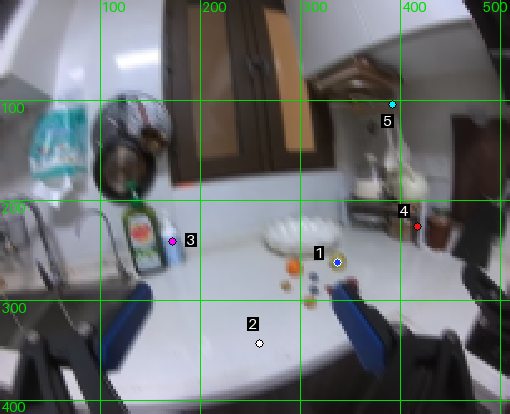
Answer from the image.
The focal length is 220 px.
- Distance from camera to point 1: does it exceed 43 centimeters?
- yes
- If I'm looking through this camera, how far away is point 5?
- Estimated at 66.5 centimeters.
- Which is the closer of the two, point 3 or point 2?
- Point 2 is nearer the lens.
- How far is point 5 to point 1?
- I get 65.5 centimeters.
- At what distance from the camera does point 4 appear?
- The camera is 65.6 centimeters from point 4.
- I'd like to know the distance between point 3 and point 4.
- Close to 88.3 centimeters.
